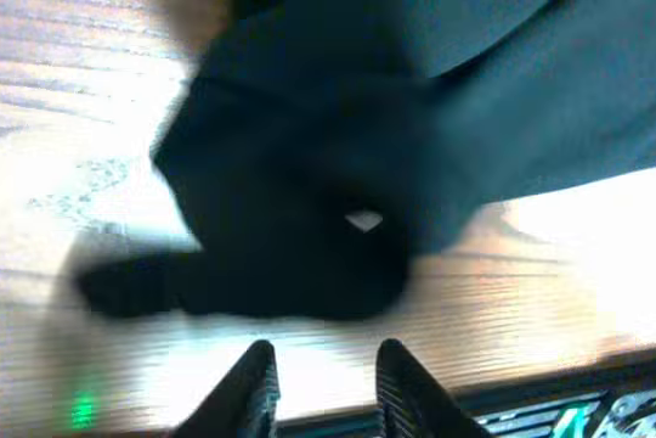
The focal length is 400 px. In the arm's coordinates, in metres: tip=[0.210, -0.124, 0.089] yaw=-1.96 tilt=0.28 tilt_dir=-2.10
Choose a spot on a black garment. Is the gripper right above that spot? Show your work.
Black garment: pixel (410, 110)
Spot straight below the gripper: (264, 191)
Error right in the picture: about 0.068 m
Error up in the picture: about 0.034 m
Picture right, in the arm's axes = (cos(yaw), sin(yaw)) = (cos(-1.96), sin(-1.96)) = (-0.379, -0.925)
Picture up, in the arm's axes = (-sin(yaw), cos(yaw)) = (0.925, -0.379)
Move = error right * picture right + error up * picture up = 0.068 * (-0.379, -0.925) + 0.034 * (0.925, -0.379) = (0.006, -0.076) m
Target = tip + move = (0.210, -0.124) + (0.006, -0.076) = (0.216, -0.200) m
Distance to move = sqrt(0.006^2 + (-0.076)^2) = 0.076 m
Lined up (within 0.02 m)? 0.076 >= 0.02, so no
